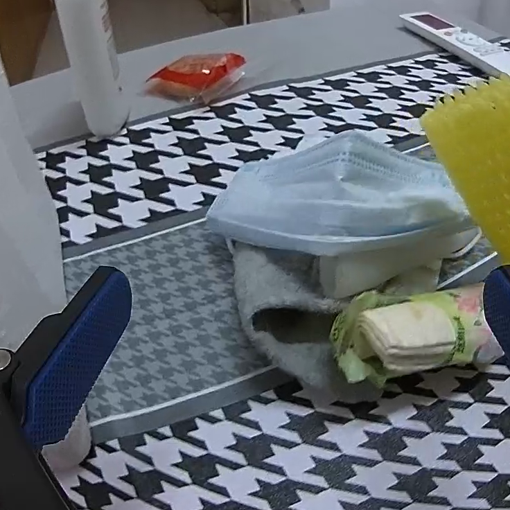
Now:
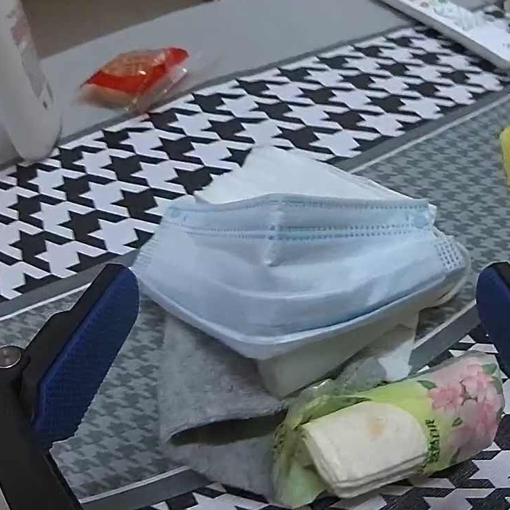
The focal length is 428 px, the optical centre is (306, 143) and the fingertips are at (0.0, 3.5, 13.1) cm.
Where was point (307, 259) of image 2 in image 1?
[366, 184]
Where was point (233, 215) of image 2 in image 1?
[306, 157]
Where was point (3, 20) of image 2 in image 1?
[96, 9]
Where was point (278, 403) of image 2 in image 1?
[335, 304]
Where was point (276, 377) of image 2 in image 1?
[336, 279]
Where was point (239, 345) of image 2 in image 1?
[312, 245]
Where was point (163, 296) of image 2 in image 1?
[241, 225]
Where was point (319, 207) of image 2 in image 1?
[376, 149]
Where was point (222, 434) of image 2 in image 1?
[289, 329]
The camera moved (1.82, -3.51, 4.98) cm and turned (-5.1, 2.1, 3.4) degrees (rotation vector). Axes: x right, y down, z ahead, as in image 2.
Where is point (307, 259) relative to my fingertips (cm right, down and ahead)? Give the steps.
In image 1: (366, 184)
Lens distortion: small
Without the rotation = (366, 184) rotated by (5.1, -2.1, -3.4) degrees = (351, 143)
Disparity in y = 143 - 259 = -116 px
Pixels from centre = 143 - 143 = 0 px
Depth = (focal length * move down - pixels from centre * move ahead) / disparity = (428 * (-3.51) - 0 * 4.98) / (-116) = (-1502.28 - 0) / (-116) = -1502.28 / (-116) = 13.0 cm
Right of the camera = (x - centre x) * depth / focal length = (307 - 306) * 13.0 / 428 = 0.0 cm
Down from the camera = (y - centre y) * depth / focal length = (259 - 143) * 13.0 / 428 = 3.5 cm
Offset = (right, down, depth) - fingertips = (0.0, 3.5, 13.0) - (0.0, 3.5, 13.1) = (0.0, 0.0, -0.1) cm
Would closing now pinch that exact spot? yes
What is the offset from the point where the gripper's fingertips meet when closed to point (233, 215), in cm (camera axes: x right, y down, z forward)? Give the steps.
In image 1: (306, 157)
Lens distortion: small
Without the rotation = (306, 157) rotated by (5.1, -2.1, -3.4) degrees = (290, 119)
Disparity in y = 119 - 215 = -96 px
Pixels from centre = 119 - 143 = -24 px
Depth = (focal length * move down - pixels from centre * move ahead) / disparity = (428 * (-3.51) - (-24) * 4.98) / (-96) = (-1502.28 - (-119.52)) / (-96) = -1382.76 / (-96) = 14.4 cm
Right of the camera = (x - centre x) * depth / focal length = (233 - 306) * 14.4 / 428 = -2.5 cm
Down from the camera = (y - centre y) * depth / focal length = (215 - 143) * 14.4 / 428 = 2.4 cm
Offset = (right, down, depth) - fingertips = (-2.5, 2.4, 14.4) - (0.0, 3.5, 13.1) = (-2.5, -1.1, 1.3) cm
Would closing now pinch that exact spot? no
